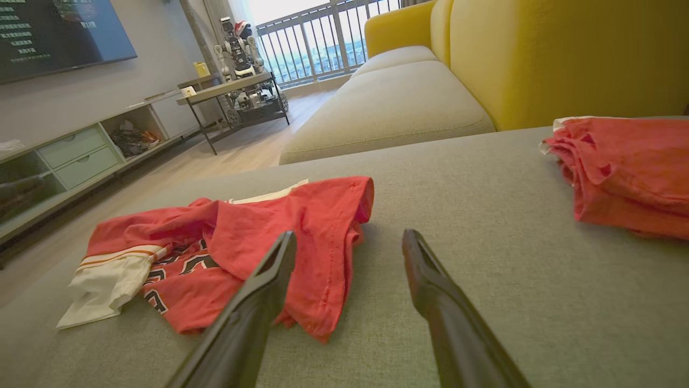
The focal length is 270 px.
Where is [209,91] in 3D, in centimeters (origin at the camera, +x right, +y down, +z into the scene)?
(-100.4, -91.9, 193.9)

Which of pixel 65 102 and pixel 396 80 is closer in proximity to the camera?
pixel 396 80

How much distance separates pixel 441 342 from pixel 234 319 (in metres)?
0.054

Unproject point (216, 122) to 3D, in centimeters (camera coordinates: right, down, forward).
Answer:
(-144.9, -105.3, 296.4)

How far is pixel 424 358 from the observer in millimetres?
165

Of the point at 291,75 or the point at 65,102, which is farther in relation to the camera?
the point at 291,75

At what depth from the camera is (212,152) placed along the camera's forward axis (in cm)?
224.1

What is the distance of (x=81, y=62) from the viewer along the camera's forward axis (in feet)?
6.295

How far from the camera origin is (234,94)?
9.459 ft

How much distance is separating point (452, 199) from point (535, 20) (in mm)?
423

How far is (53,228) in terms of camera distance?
1.646 metres

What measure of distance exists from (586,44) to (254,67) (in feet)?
9.669

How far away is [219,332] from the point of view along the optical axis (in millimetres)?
65

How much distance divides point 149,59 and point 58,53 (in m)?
0.874

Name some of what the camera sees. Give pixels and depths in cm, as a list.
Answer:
- garment (242, 237): 23.7 cm
- low cabinet (81, 157): 170.7 cm
- red cloth (630, 172): 17.9 cm

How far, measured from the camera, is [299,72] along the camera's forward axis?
3857 millimetres

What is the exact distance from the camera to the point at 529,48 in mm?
465

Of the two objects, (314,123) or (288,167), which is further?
(314,123)
